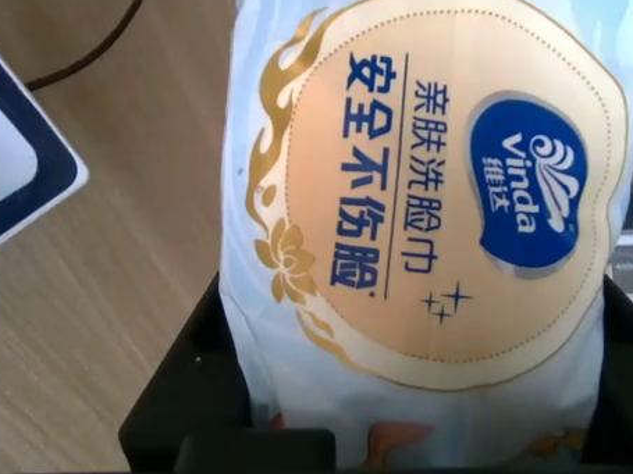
Input: From the camera's point of view, which is nearer: the surface at [9, 35] or the surface at [160, 39]?
Output: surface at [9, 35]
Input: From the camera's point of view, which is nearer: the surface at [20, 376] or the surface at [103, 357]?
Output: surface at [20, 376]
Input: Give an estimate of the distance between the surface at [63, 357] and the surface at [82, 153]. (Unit: centimetres)
Output: 12.7
Input: In three-dimensional space, how far apart are the surface at [134, 177] and the surface at [103, 357]? (Unit: centimetres)
Output: 12.4
Input: Using depth, how far is the surface at [9, 35] from the surface at [160, 39]? (Unit: centimetres)
Output: 10.6
Input: Let me know the depth of the surface at [82, 153]. (Unit: centimetres)
Output: 30.0
Input: Checking: how far is the surface at [63, 357] from my camera right now? (Unit: centimetres)
Output: 28.9
